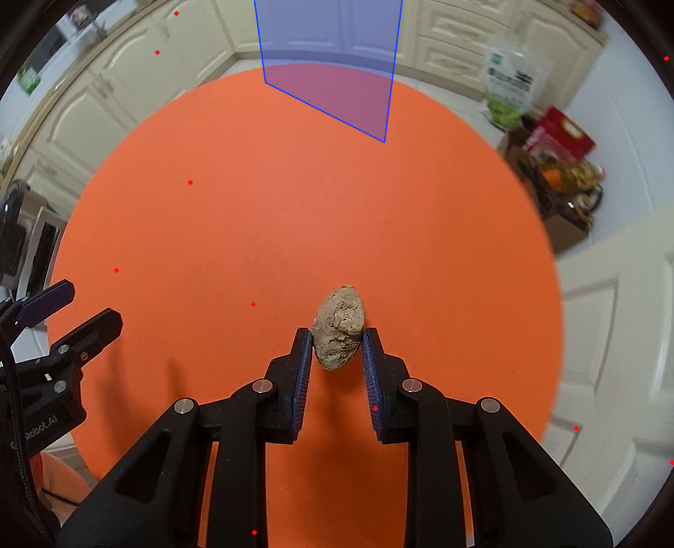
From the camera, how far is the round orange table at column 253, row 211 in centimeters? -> 17.2 centimetres, roughly.
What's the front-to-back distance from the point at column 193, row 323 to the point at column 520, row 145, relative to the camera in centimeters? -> Around 61.7 centimetres deeper.
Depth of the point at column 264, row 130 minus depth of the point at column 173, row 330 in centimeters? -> Depth difference is 3.3 centimetres.
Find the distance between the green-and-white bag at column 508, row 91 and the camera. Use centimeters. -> That's 77.9 centimetres.
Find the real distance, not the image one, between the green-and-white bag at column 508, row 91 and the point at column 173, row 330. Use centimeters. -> Around 141.8 centimetres, point to point.
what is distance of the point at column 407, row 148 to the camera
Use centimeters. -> 17.4 centimetres.
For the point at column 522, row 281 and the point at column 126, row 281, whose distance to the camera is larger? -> The point at column 126, row 281 is the more distant one.
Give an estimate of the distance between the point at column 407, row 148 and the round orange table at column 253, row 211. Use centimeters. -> Roughly 12.2 centimetres in a straight line.
